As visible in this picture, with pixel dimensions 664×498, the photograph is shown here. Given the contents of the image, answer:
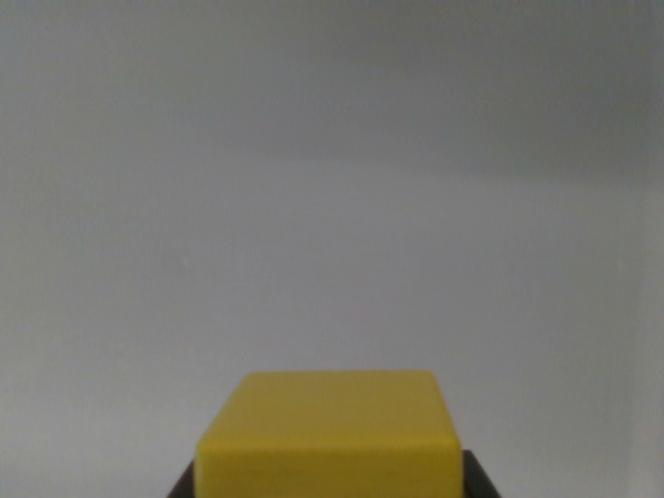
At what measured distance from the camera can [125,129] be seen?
0.332m

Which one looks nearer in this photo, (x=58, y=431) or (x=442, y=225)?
(x=442, y=225)

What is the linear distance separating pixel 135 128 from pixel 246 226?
0.251 feet

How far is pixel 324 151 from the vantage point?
32.7 cm

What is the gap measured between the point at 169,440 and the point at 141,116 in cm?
17.6

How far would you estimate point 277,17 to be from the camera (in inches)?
12.61

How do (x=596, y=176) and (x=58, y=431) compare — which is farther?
(x=58, y=431)

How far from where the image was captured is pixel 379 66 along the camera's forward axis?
0.320 metres

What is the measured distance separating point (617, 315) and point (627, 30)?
0.141 metres

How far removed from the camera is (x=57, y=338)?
0.349m

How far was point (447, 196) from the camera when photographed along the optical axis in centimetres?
32.6

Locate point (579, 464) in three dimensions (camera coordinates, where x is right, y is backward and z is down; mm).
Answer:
(128, -338, 110)

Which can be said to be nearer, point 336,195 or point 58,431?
point 336,195

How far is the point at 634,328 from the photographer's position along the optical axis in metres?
0.328

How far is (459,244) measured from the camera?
1.078 feet

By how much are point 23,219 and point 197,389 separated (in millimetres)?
130

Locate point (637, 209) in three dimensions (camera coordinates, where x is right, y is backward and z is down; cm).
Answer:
(15.1, -32.1, -2.4)

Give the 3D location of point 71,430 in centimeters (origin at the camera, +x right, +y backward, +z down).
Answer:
(-14.7, -35.5, 9.7)

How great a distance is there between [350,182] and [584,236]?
12.2cm

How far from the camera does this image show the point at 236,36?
0.323m
